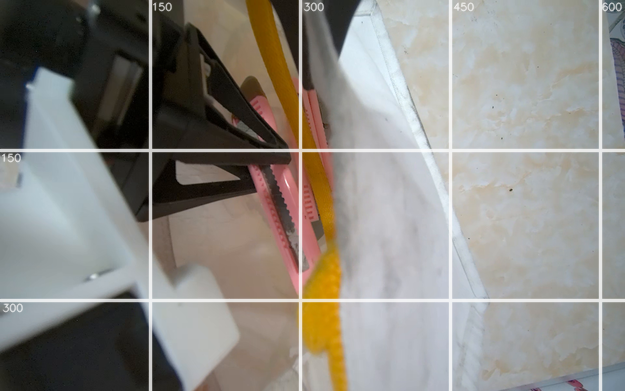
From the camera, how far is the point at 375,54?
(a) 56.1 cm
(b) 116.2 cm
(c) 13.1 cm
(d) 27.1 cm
(d)

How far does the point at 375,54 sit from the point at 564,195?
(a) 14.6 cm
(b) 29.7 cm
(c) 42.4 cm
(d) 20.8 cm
(b)

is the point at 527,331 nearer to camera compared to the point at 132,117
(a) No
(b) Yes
(a)

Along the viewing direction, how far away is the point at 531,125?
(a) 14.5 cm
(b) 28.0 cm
(b)

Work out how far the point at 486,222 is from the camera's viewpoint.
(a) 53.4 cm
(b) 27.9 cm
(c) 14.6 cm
(b)

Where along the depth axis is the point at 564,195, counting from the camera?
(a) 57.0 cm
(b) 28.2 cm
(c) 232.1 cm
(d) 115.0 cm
(b)

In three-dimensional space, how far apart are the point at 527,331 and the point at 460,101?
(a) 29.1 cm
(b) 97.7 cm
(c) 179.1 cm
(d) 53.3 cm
(a)

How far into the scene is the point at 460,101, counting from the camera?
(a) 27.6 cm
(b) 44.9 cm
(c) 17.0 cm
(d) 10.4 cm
(a)

